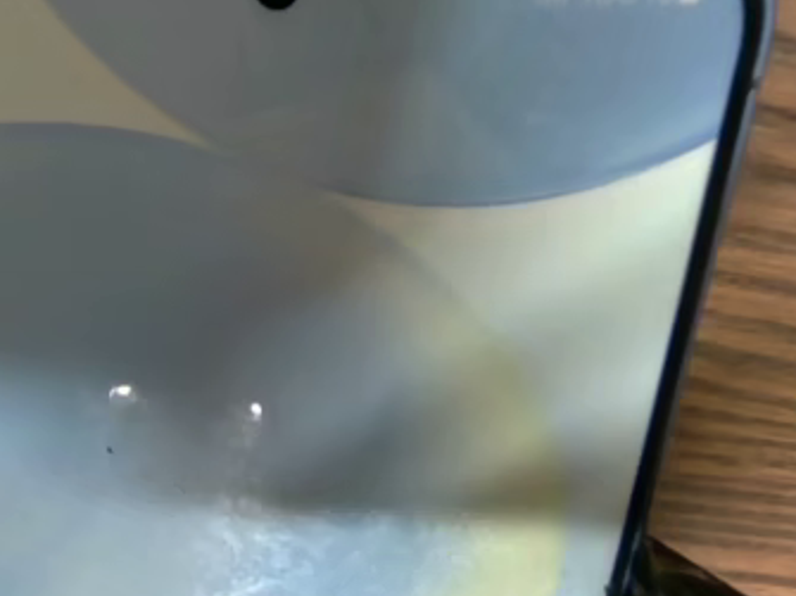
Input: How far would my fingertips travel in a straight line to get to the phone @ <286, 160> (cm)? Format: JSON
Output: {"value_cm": 5.4}
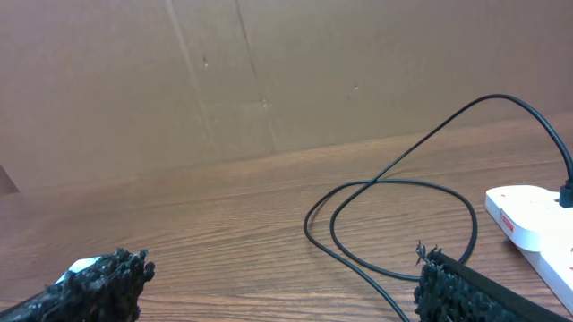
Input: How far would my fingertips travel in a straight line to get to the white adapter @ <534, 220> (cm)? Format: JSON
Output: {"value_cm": 30.1}
